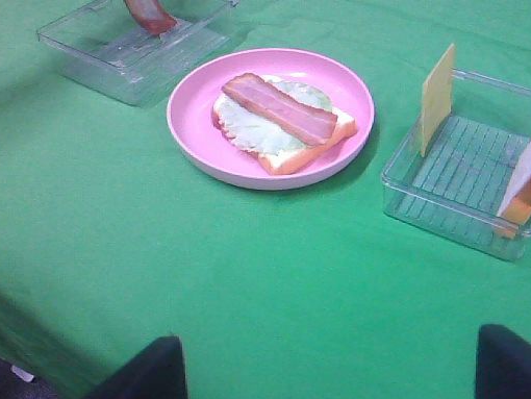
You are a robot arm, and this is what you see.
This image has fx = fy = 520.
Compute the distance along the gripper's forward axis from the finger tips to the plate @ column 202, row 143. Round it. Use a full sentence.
Depth-wise, along the approach, the plate @ column 202, row 143 lies in front of the fingers by 41 centimetres.

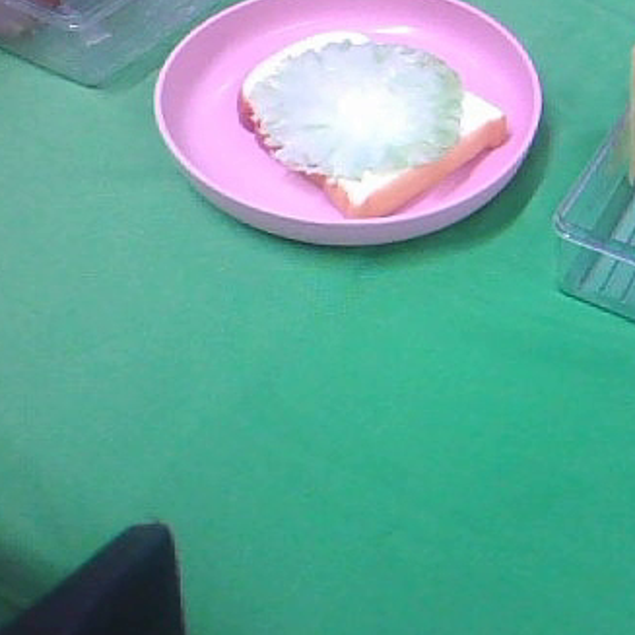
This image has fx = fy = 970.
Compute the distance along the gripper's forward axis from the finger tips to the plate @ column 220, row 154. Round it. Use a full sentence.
Depth-wise, along the approach, the plate @ column 220, row 154 lies in front of the fingers by 42 centimetres.

